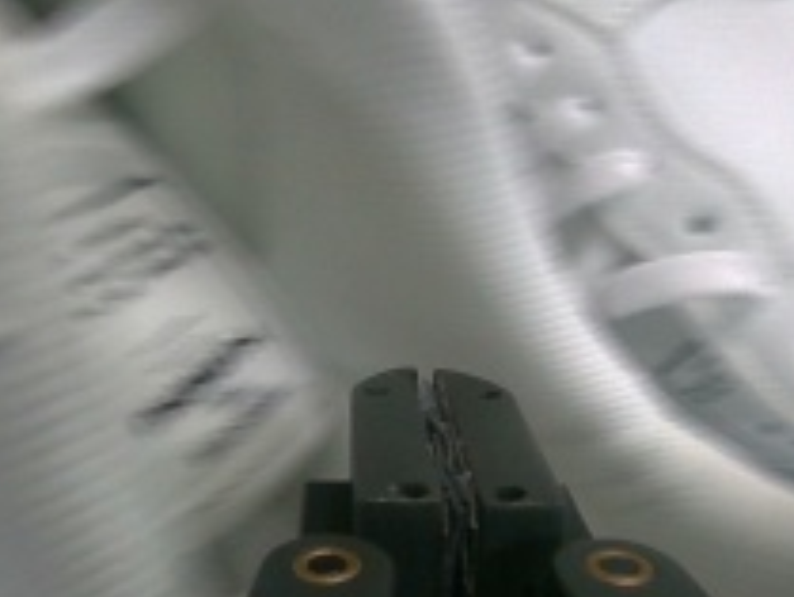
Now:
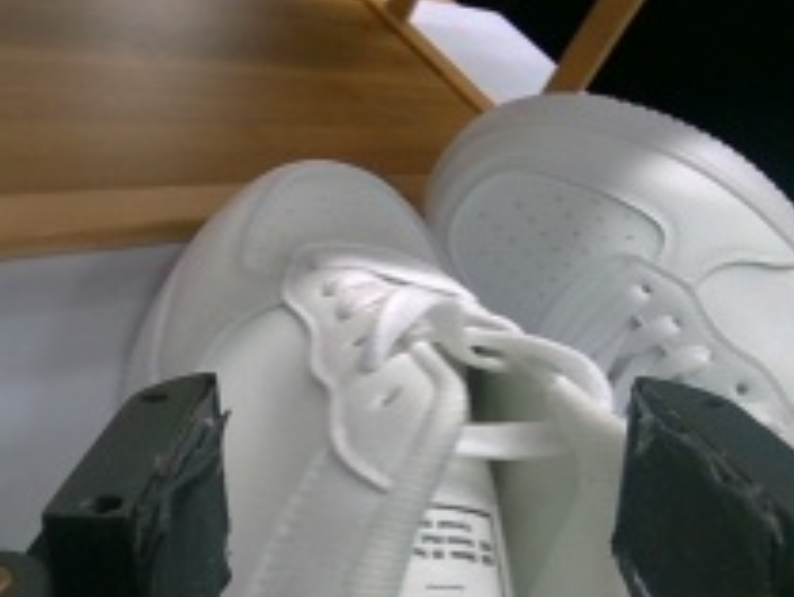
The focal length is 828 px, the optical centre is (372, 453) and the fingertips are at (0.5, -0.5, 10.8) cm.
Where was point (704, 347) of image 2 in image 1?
[637, 152]
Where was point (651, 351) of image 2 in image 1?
[545, 163]
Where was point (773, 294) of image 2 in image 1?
[766, 44]
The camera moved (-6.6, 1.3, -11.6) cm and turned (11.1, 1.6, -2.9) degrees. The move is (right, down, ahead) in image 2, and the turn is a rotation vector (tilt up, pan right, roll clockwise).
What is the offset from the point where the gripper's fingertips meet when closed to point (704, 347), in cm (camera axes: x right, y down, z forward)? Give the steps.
Same point in image 1: (637, 152)
Lens distortion: small
Without the rotation = (637, 152) rotated by (-11.1, -1.6, 2.9) degrees = (610, 338)
Disparity in x = 610 − 704 = -94 px
Pixels from centre = 610 − 372 = 238 px
Depth = (focal length × move right − pixels from centre × move ahead) ÷ disparity = (828 × (-6.6) − 238 × (-11.6)) ÷ (-94) = (-5464.8 − (-2760.8)) ÷ (-94) = -2704 ÷ (-94) = 28.8 cm
Right of the camera = (x − centre x) × depth ÷ focal length = (704 − 372) × 28.8 ÷ 828 = 11.5 cm
Down from the camera = (y − centre y) × depth ÷ focal length = (347 − 453) × 28.8 ÷ 828 = -3.7 cm
From the fingertips = (right, down, depth) − fingertips = (11.5, -3.7, 28.8) − (0.5, -0.5, 10.8) = (11.0, -3.2, 18.0) cm
Is that point where the fingertips would close? no
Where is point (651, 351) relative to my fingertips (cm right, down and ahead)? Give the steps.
Same point in image 1: (545, 163)
Lens distortion: small
Without the rotation = (545, 163) rotated by (-11.1, -1.6, 2.9) degrees = (523, 343)
Disparity in x = 523 − 651 = -128 px
Pixels from centre = 523 − 372 = 151 px
Depth = (focal length × move right − pixels from centre × move ahead) ÷ disparity = (828 × (-6.6) − 151 × (-11.6)) ÷ (-128) = (-5464.8 − (-1751.6)) ÷ (-128) = -3713.2 ÷ (-128) = 29.0 cm
Right of the camera = (x − centre x) × depth ÷ focal length = (651 − 372) × 29.0 ÷ 828 = 9.8 cm
Down from the camera = (y − centre y) × depth ÷ focal length = (351 − 453) × 29.0 ÷ 828 = -3.6 cm
From the fingertips = (right, down, depth) − fingertips = (9.8, -3.6, 29.0) − (0.5, -0.5, 10.8) = (9.3, -3.1, 18.2) cm
Is that point where the fingertips would close? no
